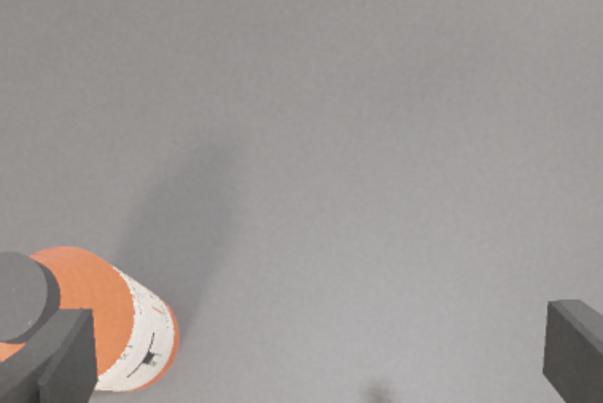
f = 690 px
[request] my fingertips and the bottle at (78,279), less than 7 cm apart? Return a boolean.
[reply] False
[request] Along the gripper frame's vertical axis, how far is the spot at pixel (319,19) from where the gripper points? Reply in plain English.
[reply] 6.8 cm up relative to the gripper axis.
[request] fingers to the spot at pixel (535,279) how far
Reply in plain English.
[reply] Estimated at 27.2 cm.
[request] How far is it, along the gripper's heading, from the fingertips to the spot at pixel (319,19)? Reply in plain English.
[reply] It's 31.6 cm.
